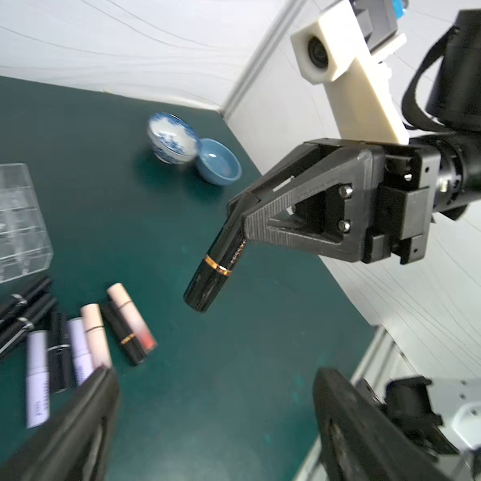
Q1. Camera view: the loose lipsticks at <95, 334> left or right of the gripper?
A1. Left

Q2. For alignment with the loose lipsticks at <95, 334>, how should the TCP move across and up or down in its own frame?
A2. Left 139 mm; down 158 mm

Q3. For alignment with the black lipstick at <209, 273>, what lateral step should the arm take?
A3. Left 4 mm

